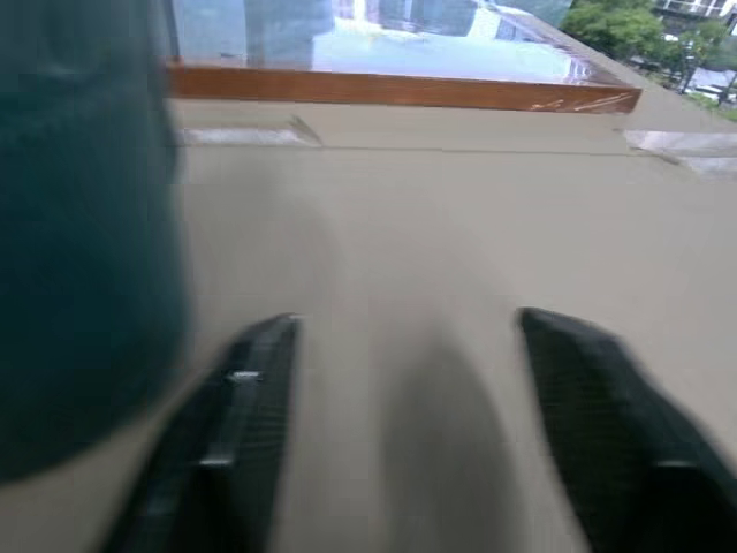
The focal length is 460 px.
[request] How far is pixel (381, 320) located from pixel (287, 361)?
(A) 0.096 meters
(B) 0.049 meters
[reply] (B)
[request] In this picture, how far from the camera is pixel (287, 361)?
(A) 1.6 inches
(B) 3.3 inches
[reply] (B)
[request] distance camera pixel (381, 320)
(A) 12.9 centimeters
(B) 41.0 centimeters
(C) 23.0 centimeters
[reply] (A)
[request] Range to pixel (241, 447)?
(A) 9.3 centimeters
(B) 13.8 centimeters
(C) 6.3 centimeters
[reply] (C)
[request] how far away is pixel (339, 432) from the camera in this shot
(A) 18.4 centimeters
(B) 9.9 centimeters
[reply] (B)
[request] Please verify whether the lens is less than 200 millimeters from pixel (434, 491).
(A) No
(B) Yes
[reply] (B)
